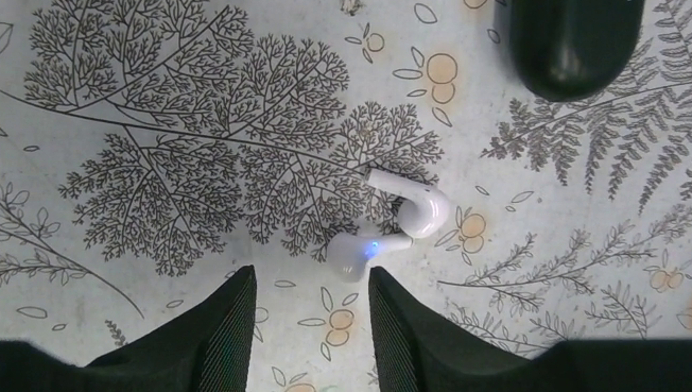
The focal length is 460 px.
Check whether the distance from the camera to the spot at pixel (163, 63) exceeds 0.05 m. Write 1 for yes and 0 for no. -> 1
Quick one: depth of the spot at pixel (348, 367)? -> 0.180 m
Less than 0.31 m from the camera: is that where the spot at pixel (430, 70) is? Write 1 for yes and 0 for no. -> 1
